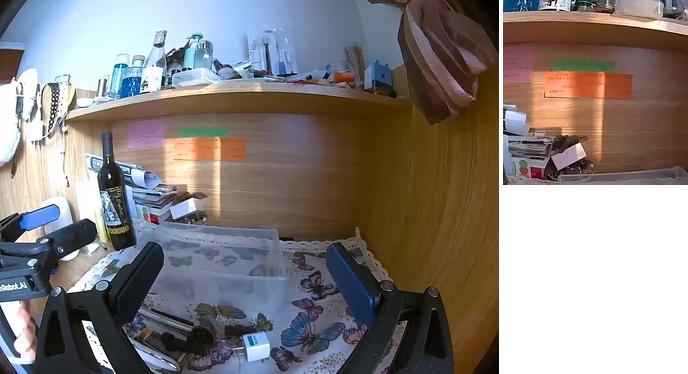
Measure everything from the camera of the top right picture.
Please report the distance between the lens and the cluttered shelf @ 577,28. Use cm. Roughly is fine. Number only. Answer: 30
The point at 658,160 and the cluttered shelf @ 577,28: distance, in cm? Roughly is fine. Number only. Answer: 40
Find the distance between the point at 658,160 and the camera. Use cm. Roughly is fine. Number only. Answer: 52
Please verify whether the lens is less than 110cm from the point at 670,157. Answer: Yes.
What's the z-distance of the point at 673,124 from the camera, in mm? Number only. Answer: 519
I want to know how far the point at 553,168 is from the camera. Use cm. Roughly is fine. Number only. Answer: 42
